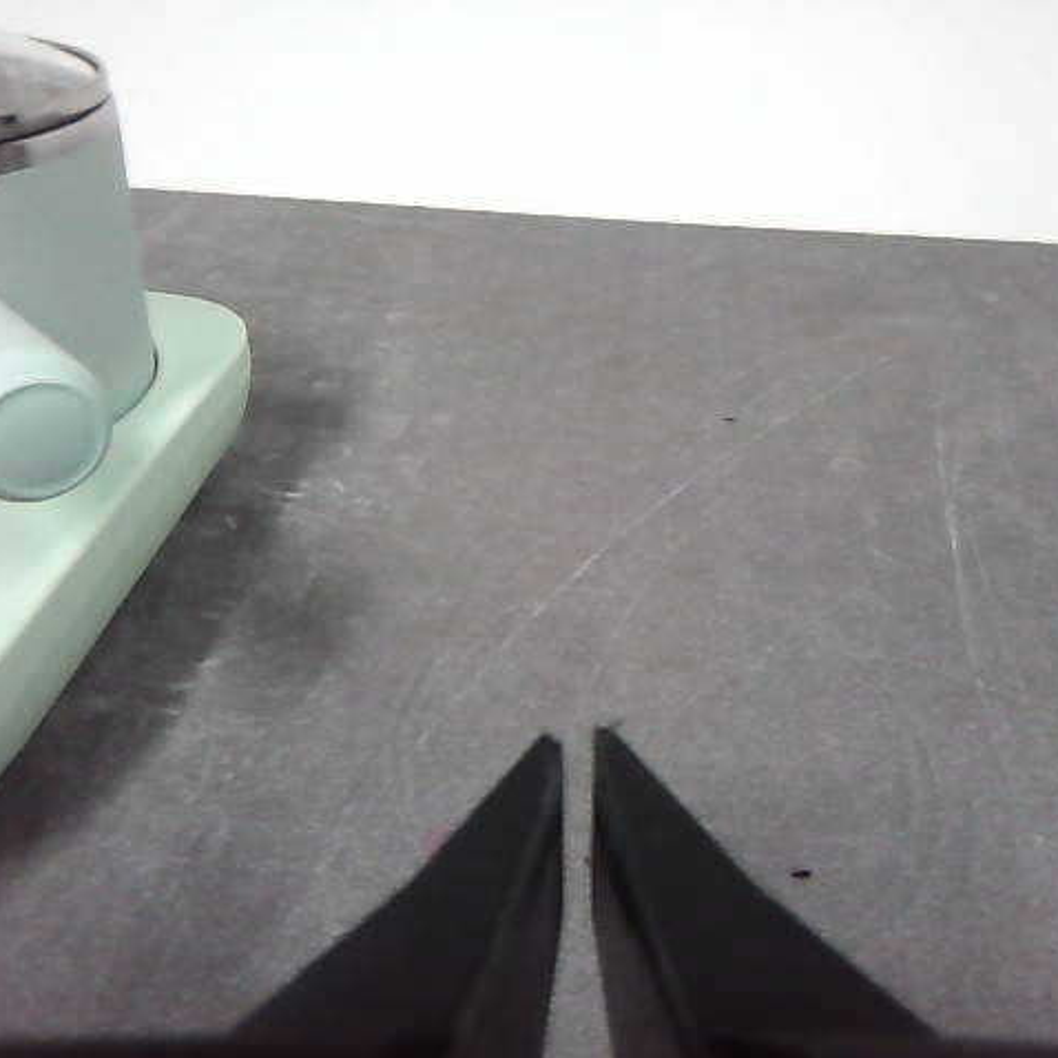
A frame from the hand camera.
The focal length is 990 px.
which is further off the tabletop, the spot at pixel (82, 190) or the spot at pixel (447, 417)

The spot at pixel (82, 190) is higher.

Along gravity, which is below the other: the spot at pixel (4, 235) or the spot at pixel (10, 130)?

The spot at pixel (4, 235) is lower.

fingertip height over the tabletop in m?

The tips are 0.12m up.

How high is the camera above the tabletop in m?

It's 0.21m up.

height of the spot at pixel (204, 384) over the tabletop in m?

Its height is 0.05m.

